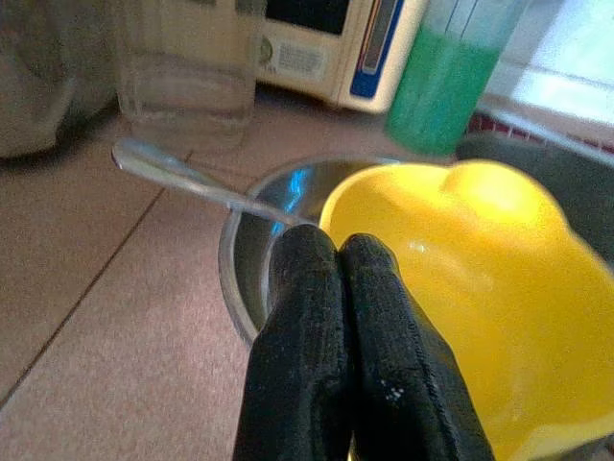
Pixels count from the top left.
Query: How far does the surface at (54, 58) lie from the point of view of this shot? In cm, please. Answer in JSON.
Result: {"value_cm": 18.2}
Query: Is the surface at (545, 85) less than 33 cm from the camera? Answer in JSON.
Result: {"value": false}
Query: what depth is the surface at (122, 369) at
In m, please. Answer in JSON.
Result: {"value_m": 0.137}
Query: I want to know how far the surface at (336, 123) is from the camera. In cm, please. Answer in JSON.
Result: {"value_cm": 30.3}
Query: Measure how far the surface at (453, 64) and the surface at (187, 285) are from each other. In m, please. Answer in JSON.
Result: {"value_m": 0.216}
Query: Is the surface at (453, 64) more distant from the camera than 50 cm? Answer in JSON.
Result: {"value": false}
